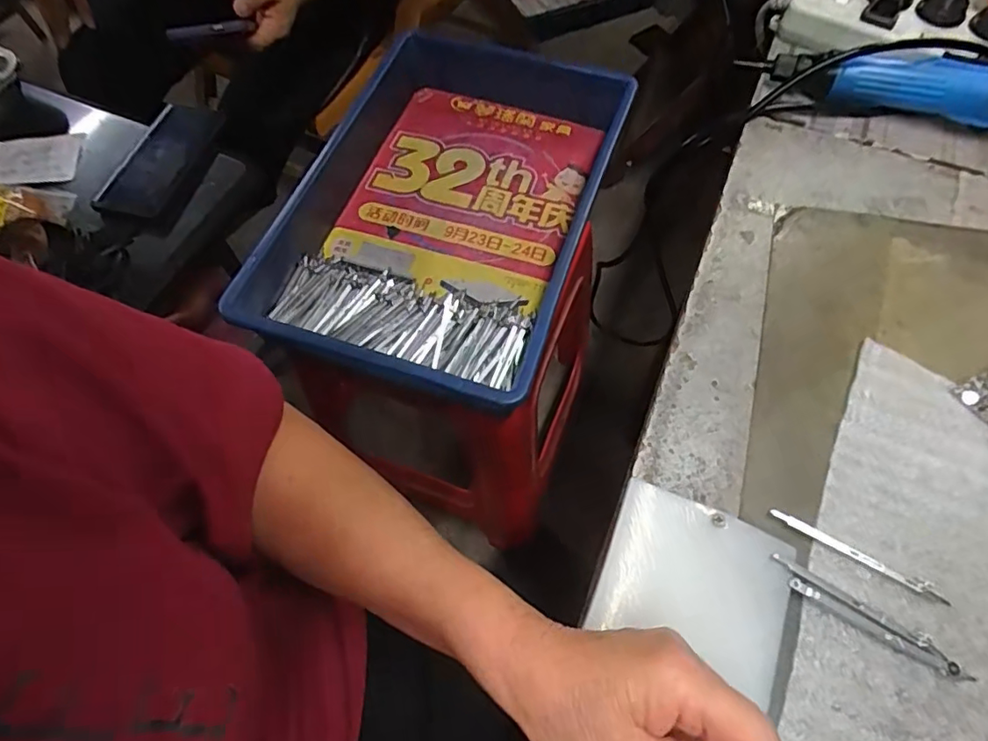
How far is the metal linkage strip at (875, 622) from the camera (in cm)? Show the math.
Endpoints: (786, 570), (974, 677)
True size ≈ 11.0 cm
Size in the image = sqrt((974 - 786)^2 + (677 - 570)^2) = 216 px
Focal length ≈ 560 px
Distance from the camera = focal length * true size / size in the image = 560 * 11.0 / 216 = 28.5 cm
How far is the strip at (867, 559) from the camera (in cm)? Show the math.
Endpoints: (769, 513), (948, 601)
True size ≈ 10.6 cm
Size in the image = sqrt((948 - 769)^2 + (601 - 513)^2) = 199 px
Distance from the camera = focal length * true size / size in the image = 560 * 10.6 / 199 = 29.8 cm
